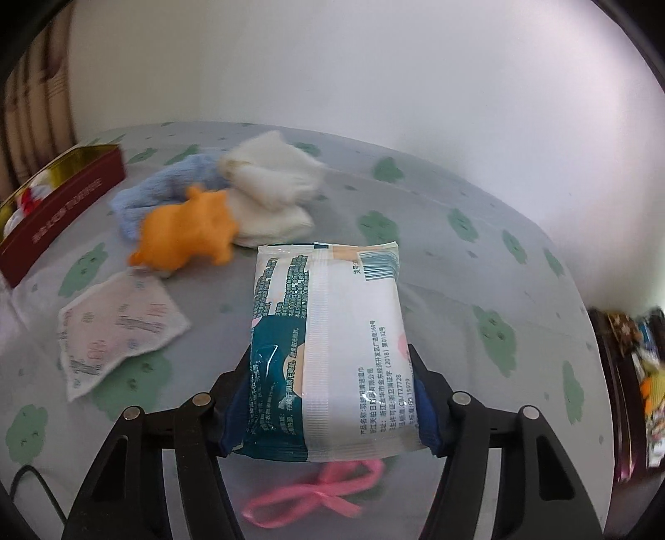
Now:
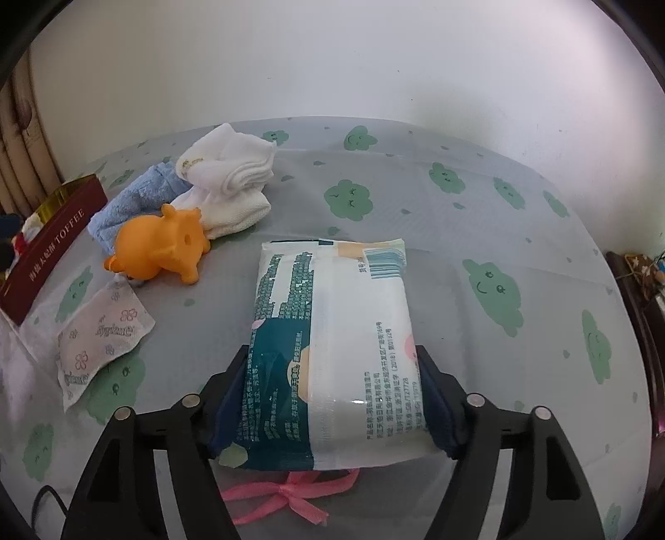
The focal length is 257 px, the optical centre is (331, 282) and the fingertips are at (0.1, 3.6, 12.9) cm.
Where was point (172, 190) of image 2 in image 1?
[208, 184]
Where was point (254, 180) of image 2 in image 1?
[300, 197]
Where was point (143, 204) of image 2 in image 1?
[177, 192]
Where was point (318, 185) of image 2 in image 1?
[350, 212]
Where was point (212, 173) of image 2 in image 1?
[260, 181]
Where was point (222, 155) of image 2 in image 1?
[270, 164]
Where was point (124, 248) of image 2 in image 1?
[154, 234]
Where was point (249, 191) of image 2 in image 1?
[293, 207]
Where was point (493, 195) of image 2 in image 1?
[501, 247]
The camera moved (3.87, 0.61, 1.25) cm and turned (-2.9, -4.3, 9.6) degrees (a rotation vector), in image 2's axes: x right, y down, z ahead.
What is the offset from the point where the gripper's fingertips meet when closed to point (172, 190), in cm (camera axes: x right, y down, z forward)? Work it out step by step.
In image 1: (208, 184)
Lens distortion: too large to triangulate
Depth ~ 19.2 cm
Right of the camera ~ -14.7 cm
Down from the camera ~ -8.5 cm
From the fingertips = (right, down, depth) - fingertips = (-14.7, -8.5, 19.2) - (0.1, 3.6, 12.9) = (-14.8, -12.1, 6.3) cm
If I closed now, would that point be between the fingertips? no
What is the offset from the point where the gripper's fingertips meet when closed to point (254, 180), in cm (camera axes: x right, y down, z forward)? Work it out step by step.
In image 1: (300, 197)
Lens distortion: too large to triangulate
Depth ~ 19.0 cm
Right of the camera ~ -6.3 cm
Down from the camera ~ -8.3 cm
From the fingertips = (right, down, depth) - fingertips = (-6.3, -8.3, 19.0) - (0.1, 3.6, 12.9) = (-6.4, -11.9, 6.1) cm
If I closed now, would that point be between the fingertips? no
